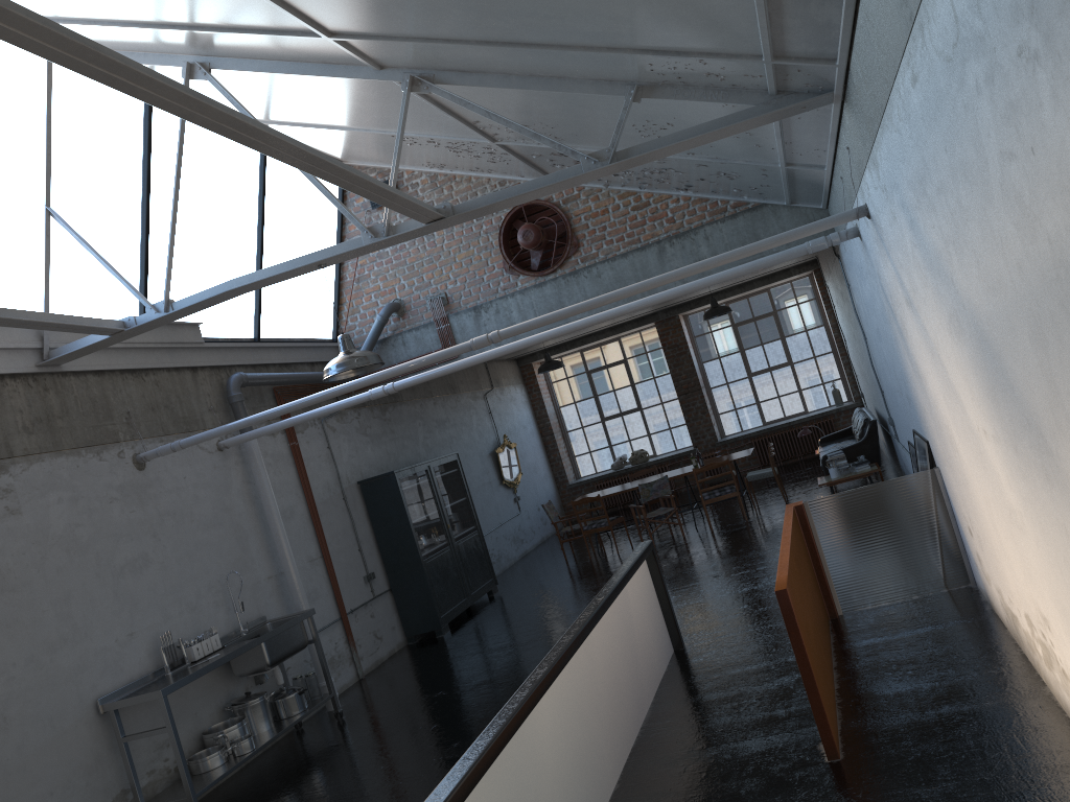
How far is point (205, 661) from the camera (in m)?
8.283
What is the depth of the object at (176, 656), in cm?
830.4
